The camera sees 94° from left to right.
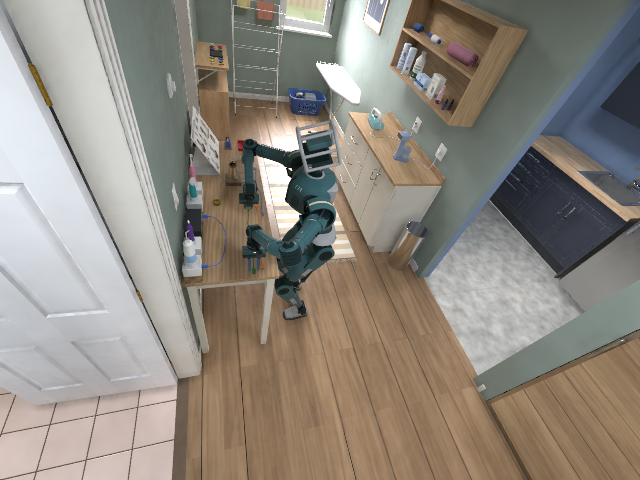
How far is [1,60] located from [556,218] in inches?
161.25

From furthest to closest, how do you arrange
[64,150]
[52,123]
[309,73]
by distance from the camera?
[309,73] > [64,150] > [52,123]

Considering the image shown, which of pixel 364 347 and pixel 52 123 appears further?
pixel 364 347

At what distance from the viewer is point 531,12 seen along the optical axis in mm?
1706

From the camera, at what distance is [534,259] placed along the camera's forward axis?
3394 mm

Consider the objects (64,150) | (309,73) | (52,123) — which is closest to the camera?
(52,123)

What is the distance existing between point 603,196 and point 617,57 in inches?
60.05

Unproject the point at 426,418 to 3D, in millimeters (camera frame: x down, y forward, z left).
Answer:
(1216, 2021, -725)

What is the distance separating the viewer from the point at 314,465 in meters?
1.73

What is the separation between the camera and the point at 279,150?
1728mm

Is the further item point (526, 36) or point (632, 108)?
point (632, 108)

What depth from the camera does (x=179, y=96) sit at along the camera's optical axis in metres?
1.75

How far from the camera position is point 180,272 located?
1.42 metres

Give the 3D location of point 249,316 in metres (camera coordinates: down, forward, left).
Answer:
(0.586, 2.274, 0.540)

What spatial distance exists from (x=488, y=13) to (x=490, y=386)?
2.54 meters

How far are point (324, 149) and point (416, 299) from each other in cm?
183.2

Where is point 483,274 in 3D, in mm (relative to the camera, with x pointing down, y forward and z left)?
(357, 3070, -1692)

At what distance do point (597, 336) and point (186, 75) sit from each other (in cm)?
370.9

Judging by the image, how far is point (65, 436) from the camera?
160.9 cm

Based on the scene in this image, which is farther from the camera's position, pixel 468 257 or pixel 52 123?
pixel 468 257

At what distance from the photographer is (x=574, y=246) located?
304.7 centimetres

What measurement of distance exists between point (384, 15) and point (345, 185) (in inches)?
71.68

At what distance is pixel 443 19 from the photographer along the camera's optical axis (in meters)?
2.35
